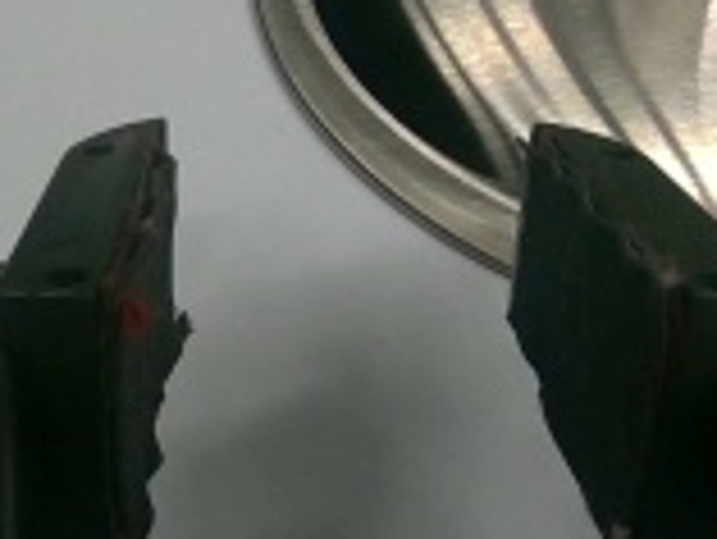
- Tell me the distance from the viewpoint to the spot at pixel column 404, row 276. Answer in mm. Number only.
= 132
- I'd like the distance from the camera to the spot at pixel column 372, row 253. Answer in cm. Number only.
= 13.3
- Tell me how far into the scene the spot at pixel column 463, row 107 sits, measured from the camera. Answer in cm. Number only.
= 14.4
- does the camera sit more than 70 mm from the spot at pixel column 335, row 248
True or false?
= true
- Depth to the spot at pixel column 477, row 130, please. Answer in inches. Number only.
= 5.6
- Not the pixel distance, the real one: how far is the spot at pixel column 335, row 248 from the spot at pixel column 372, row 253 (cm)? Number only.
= 0.5
